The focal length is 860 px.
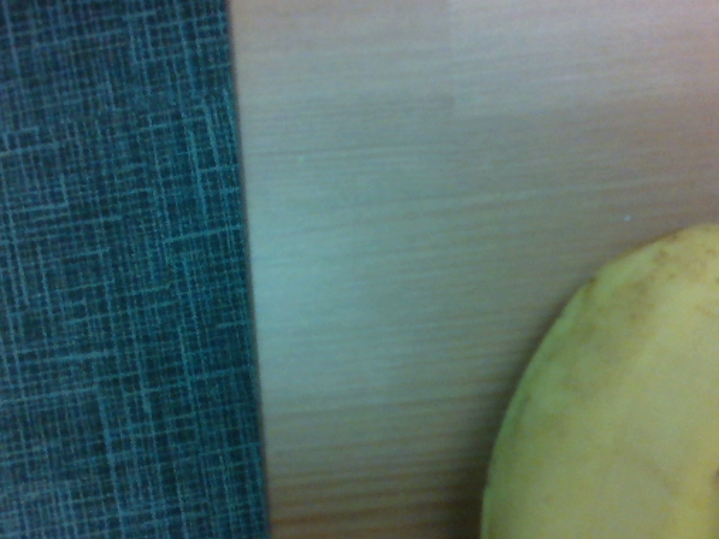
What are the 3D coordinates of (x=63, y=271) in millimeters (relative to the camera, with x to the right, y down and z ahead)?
(-210, 2, 608)

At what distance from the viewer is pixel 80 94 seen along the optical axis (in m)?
0.609

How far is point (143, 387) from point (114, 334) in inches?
1.72

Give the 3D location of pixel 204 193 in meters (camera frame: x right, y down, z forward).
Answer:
(-0.109, -0.053, 0.604)

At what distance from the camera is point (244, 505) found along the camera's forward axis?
603mm

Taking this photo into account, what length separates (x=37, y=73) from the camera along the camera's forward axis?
61.1 cm

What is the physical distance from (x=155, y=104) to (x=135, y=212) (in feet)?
0.253

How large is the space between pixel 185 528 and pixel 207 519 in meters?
0.017

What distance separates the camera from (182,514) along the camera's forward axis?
1.983 ft

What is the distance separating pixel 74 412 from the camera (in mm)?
608

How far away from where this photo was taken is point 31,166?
0.610 meters

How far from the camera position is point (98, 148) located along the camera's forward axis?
1.995 feet

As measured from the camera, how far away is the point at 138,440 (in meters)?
0.606

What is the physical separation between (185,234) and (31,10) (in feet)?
0.631

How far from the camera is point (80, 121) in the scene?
1.997ft

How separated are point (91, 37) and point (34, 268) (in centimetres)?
16.8

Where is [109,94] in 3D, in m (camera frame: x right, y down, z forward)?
(-0.176, -0.123, 0.607)

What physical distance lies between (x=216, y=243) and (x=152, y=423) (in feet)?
0.443
